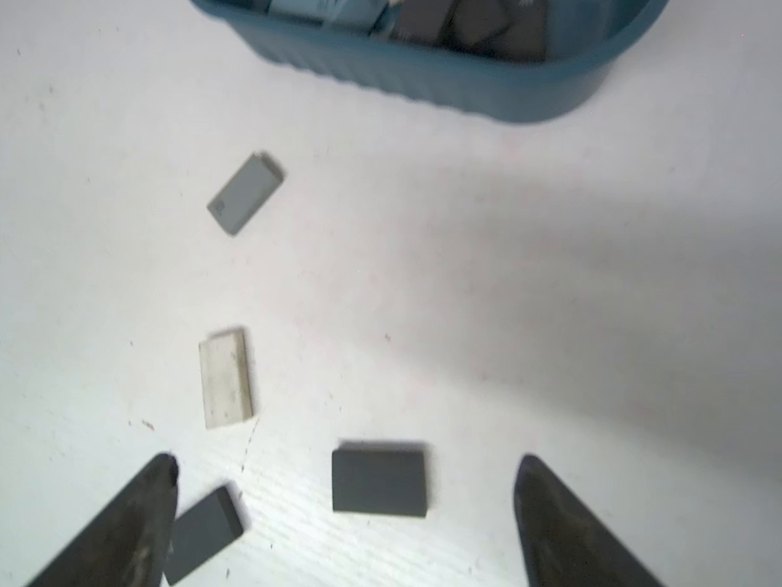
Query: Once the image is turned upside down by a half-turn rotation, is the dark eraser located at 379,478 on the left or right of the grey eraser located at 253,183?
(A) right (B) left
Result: (B) left
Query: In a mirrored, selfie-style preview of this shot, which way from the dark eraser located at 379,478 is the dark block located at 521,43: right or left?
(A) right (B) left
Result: (B) left
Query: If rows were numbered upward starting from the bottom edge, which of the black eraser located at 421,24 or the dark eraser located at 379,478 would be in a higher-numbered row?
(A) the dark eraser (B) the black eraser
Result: (B) the black eraser
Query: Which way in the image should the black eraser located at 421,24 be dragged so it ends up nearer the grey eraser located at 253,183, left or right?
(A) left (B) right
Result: (A) left
